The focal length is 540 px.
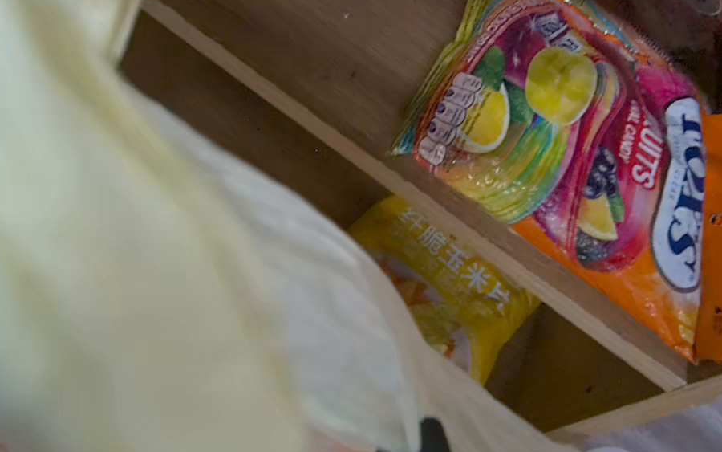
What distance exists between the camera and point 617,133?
0.22 m

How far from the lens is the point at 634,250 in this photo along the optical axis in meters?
0.21

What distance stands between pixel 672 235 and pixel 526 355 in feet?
0.58

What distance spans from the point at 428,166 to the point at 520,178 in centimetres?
3.6

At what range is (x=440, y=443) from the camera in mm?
89

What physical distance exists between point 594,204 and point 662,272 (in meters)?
0.04

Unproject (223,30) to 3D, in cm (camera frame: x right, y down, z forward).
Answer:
(-5.7, -7.7, 22.1)

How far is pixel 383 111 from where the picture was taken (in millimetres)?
229

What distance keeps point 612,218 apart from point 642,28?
5.05 inches

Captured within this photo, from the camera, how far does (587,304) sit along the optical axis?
0.719ft

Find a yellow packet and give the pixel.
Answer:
[444, 279]

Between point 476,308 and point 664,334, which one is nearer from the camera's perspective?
point 664,334

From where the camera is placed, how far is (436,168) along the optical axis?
8.17 inches

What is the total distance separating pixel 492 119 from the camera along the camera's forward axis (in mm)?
207

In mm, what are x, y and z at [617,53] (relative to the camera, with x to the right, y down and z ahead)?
(130, -82, 255)

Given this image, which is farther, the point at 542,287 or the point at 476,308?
the point at 476,308

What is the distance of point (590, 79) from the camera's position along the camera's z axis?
0.23 m
